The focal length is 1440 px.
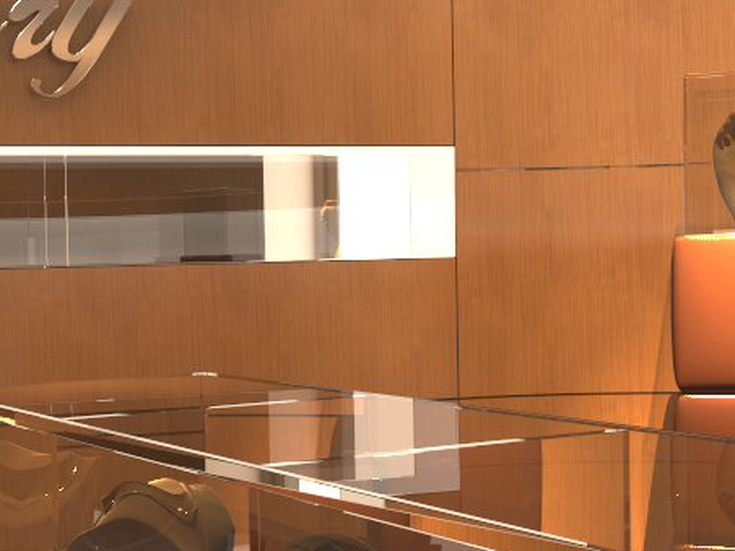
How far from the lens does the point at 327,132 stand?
510 cm

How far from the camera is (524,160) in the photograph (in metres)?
5.38

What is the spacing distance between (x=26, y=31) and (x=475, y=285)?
1.85 m

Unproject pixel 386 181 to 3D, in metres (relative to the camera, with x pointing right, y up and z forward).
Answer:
(0.06, 0.34, 5.19)

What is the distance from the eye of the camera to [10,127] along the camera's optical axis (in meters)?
4.66

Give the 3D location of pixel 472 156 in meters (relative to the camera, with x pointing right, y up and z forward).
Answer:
(0.38, 0.43, 5.32)

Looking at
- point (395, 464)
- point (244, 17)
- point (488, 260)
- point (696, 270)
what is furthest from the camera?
point (488, 260)

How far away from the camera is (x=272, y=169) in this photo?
16.5 ft

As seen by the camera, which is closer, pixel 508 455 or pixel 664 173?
pixel 508 455

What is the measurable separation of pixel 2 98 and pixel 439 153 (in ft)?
5.20

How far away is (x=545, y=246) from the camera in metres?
5.39

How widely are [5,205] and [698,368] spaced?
227 centimetres

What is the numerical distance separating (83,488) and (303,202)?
309cm

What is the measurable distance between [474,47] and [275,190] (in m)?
0.93

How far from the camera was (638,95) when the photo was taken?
17.7ft

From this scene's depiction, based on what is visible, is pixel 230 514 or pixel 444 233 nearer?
pixel 230 514

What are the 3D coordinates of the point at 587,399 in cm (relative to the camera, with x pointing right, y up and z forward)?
(81, -46, 542)

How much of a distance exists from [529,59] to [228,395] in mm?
3170

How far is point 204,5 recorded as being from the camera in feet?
16.1

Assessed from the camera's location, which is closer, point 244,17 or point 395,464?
point 395,464

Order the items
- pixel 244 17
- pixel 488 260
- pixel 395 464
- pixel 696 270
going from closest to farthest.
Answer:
1. pixel 395 464
2. pixel 696 270
3. pixel 244 17
4. pixel 488 260

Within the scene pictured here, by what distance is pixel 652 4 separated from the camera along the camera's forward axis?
5394mm

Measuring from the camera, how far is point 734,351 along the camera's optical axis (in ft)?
14.9
